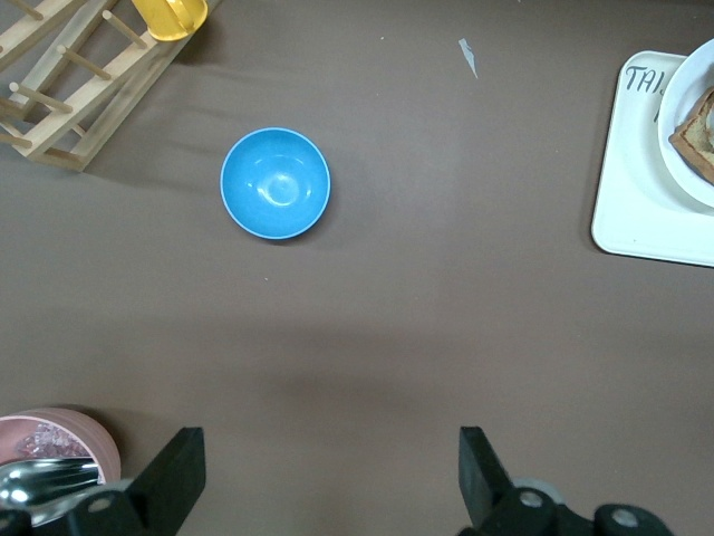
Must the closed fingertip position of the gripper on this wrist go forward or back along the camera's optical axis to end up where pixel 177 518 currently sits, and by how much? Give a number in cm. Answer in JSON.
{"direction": "back", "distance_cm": 3.5}

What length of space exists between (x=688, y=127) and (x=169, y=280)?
70.7 centimetres

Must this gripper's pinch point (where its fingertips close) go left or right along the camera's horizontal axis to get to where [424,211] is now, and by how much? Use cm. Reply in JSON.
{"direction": "right", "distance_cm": 9.6}

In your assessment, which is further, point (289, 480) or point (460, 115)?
point (289, 480)

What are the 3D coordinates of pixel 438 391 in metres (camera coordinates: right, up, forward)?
(0.110, -0.167, 0.608)

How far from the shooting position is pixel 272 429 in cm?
61.1

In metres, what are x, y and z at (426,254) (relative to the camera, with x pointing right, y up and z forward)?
(0.090, 0.026, 0.591)

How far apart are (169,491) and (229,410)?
52.0 cm

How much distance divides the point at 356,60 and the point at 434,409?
19.16 inches

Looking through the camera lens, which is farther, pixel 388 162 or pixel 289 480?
pixel 289 480

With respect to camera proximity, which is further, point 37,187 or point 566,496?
point 566,496

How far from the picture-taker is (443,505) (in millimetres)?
623

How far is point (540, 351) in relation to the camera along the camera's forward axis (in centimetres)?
60.4

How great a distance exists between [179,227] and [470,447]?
54.4 cm

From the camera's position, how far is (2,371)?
1.972 feet

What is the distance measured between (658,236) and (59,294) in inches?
32.68

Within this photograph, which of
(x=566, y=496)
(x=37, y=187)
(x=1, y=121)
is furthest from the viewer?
(x=566, y=496)

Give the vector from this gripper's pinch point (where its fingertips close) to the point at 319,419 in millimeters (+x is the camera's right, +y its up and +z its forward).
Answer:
(-48, -144, 446)

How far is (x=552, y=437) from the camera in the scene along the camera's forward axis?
615 mm

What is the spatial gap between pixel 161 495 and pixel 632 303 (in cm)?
64.8

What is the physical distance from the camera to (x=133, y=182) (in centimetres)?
57.8

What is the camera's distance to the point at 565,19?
565mm

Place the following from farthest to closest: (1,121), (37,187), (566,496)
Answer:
(566,496)
(37,187)
(1,121)

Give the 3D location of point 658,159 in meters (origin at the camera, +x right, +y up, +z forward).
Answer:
(0.405, 0.155, 0.582)

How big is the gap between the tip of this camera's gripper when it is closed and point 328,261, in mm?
435

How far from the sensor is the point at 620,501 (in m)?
0.624

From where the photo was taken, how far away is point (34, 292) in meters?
0.591
